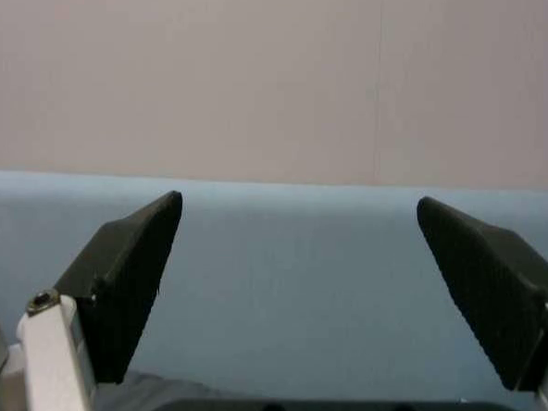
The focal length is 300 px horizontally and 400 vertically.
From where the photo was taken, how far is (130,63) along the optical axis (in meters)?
0.72

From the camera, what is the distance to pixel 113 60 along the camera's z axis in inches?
28.43

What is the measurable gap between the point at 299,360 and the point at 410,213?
355mm

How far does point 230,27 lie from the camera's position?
2.248 feet

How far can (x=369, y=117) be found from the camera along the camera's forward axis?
2.244 ft

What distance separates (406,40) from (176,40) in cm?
52.3

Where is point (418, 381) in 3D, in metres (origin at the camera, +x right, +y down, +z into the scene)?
(0.330, 0.301, 0.677)

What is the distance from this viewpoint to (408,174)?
0.69 metres

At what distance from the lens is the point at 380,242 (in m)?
0.64

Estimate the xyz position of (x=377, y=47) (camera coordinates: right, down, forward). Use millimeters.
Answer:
(229, -262, 661)

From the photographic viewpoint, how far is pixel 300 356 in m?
0.70

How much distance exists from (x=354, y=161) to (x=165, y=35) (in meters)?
0.50

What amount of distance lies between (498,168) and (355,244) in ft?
1.17

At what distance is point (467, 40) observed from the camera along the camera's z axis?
25.37 inches

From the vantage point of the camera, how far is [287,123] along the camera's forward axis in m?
0.71

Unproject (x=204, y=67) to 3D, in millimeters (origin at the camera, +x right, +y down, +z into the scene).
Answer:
(-164, -244, 706)

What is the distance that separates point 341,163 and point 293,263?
0.684ft

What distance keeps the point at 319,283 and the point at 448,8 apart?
1.730 feet
